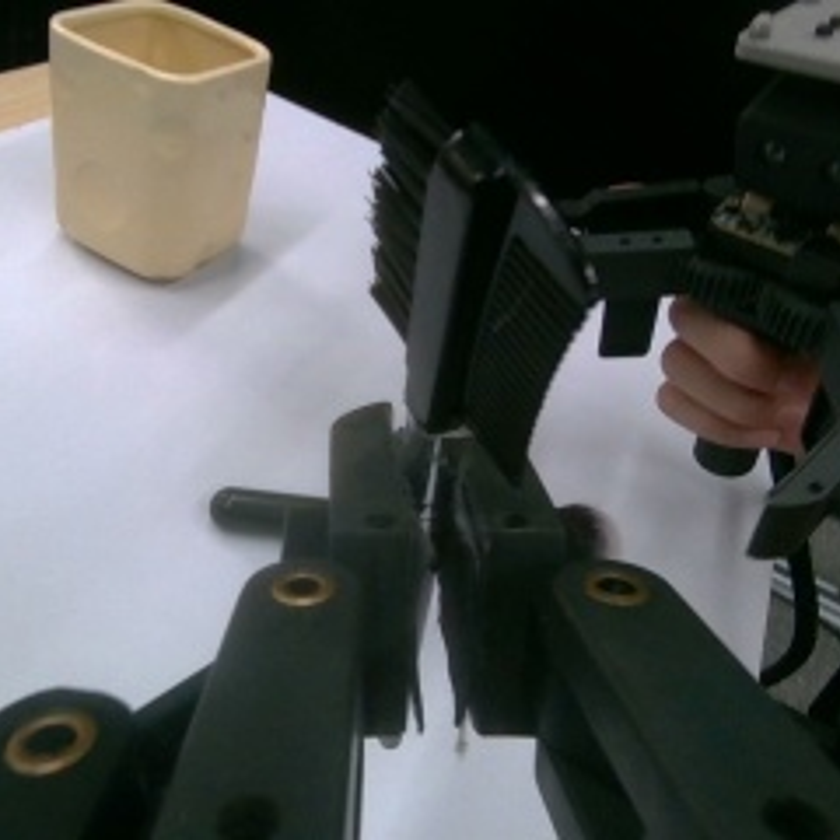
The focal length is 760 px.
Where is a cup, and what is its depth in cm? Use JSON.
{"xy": [159, 78], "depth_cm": 31.4}
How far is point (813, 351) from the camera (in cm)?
21.5
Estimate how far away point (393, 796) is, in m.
0.234
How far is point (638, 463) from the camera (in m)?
0.378
